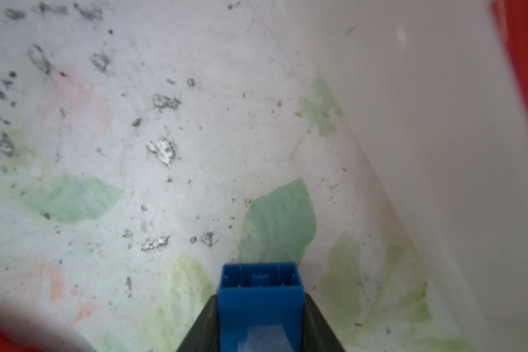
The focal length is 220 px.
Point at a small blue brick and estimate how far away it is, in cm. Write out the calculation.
Pixel: (262, 291)
Opposite edges: (218, 313), (302, 313)
Apparent size = 302 − 218 = 84 px
Real size ≈ 3.2 cm
Distance = focal length × real size / apparent size = 220 × 3.2 / 84 = 8.4 cm
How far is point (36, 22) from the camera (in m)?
0.07
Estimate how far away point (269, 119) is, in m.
0.09
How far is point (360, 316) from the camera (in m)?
0.11
